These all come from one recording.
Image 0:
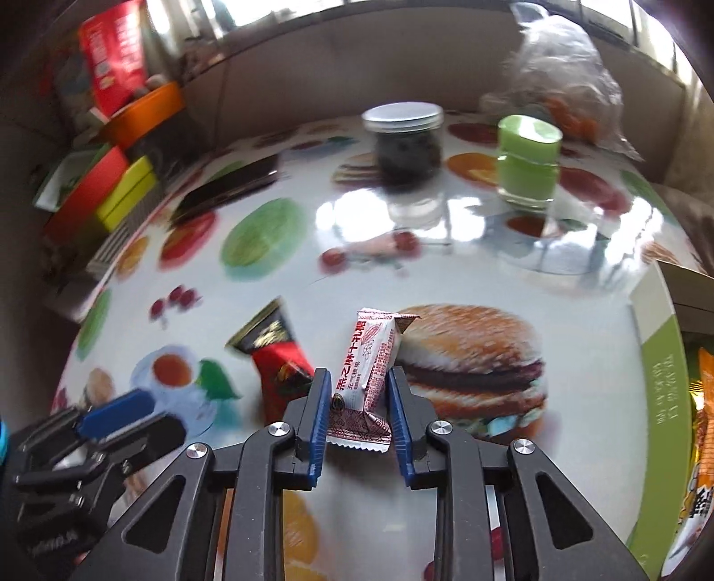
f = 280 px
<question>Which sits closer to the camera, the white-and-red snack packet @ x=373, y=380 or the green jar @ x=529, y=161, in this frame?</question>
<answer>white-and-red snack packet</answer>
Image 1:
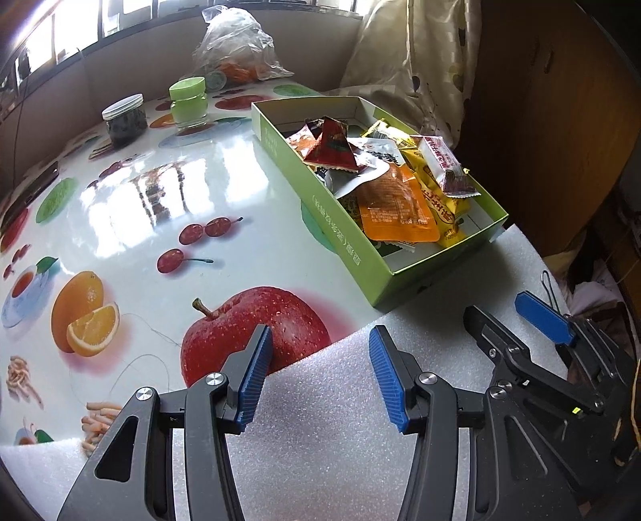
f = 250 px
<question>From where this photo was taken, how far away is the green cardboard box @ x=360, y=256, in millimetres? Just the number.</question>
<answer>136</answer>
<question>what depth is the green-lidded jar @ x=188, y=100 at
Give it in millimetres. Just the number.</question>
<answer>236</answer>
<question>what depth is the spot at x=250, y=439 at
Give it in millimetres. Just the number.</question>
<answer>91</answer>
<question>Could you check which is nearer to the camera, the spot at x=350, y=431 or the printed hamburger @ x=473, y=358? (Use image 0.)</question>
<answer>spot at x=350, y=431</answer>
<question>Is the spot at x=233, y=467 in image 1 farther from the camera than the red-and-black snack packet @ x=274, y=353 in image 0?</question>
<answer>no</answer>
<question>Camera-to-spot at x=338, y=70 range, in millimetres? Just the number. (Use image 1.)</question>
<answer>566</answer>
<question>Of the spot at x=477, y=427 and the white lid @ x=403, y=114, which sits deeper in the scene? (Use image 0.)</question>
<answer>white lid @ x=403, y=114</answer>
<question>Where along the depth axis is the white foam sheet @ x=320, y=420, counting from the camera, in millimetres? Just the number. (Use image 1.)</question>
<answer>100</answer>
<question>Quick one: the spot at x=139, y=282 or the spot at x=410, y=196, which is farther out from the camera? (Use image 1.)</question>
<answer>spot at x=410, y=196</answer>
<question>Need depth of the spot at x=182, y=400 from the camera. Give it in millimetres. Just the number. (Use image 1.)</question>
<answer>66</answer>
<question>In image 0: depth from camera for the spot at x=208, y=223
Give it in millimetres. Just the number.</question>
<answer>268</answer>
